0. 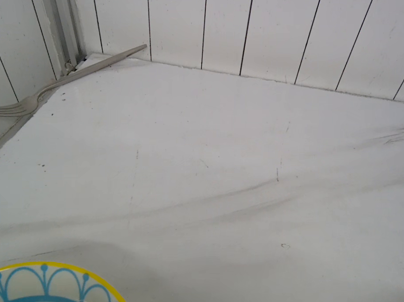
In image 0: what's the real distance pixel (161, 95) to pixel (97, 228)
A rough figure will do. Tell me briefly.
About 22cm.

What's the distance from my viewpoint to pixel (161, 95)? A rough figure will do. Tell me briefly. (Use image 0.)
41cm from the camera.

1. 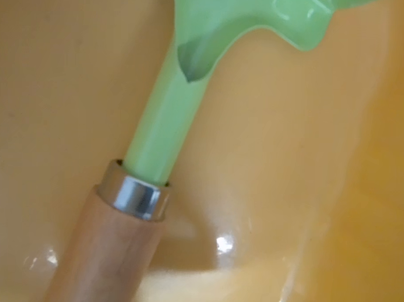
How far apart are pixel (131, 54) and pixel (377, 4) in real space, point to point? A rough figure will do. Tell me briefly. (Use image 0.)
I'd say 35cm.

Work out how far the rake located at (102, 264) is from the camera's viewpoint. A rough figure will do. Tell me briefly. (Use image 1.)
Looks like 7cm.

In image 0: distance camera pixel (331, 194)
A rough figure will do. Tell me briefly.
Roughly 30cm from the viewpoint.

